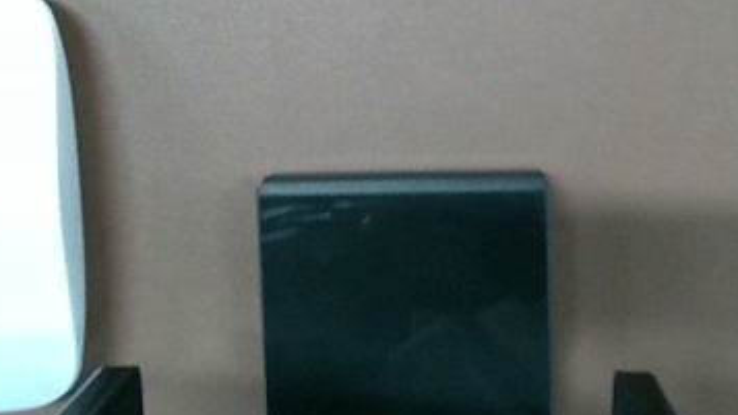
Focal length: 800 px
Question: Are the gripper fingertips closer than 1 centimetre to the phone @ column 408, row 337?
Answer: No.

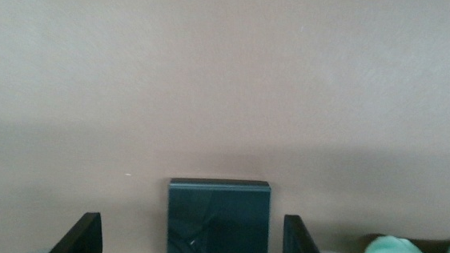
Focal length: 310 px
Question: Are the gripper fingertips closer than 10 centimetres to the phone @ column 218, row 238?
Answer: Yes.

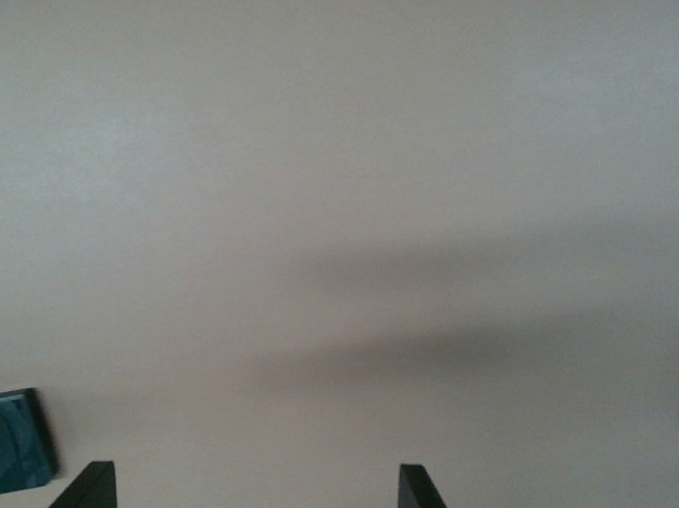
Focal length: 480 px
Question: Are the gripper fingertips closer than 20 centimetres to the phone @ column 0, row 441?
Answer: No.

